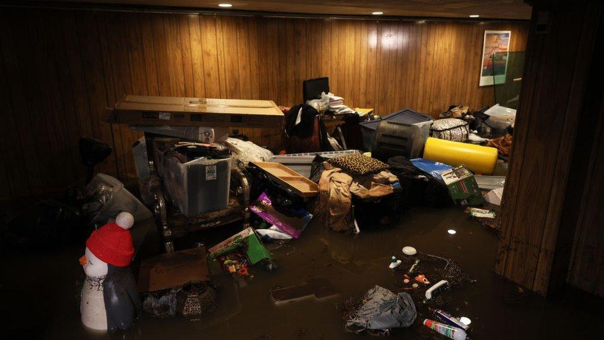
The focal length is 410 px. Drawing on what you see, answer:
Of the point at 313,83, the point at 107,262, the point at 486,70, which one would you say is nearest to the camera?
the point at 107,262

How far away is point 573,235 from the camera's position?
2.88 metres

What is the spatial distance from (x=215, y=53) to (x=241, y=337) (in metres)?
3.97

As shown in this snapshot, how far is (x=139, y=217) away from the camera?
4012mm

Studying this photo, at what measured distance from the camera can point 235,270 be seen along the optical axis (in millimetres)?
3176

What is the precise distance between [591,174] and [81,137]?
14.9 ft

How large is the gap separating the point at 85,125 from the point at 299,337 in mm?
3757

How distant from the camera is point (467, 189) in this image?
4.38 metres

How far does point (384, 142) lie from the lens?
5082 mm

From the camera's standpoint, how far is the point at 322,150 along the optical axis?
5410mm

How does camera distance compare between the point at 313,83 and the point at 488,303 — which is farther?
the point at 313,83

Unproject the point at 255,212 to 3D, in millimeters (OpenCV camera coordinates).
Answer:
(-434, 402, 3826)

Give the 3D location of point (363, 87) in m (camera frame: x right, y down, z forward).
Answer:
(1.04, -1.39, 6.87)

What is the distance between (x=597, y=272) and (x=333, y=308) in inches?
73.3

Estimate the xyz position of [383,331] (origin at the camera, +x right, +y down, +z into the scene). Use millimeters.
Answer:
(506, 996, 2506)

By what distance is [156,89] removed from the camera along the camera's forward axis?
16.8ft

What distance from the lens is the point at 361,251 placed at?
3.49 m

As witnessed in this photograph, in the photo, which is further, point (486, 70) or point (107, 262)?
point (486, 70)

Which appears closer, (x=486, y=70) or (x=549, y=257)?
(x=549, y=257)

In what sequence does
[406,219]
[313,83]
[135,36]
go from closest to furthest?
[406,219] → [135,36] → [313,83]

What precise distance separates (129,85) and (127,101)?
4.70 feet

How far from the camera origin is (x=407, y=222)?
13.3 ft

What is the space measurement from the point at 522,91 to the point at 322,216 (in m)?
2.06
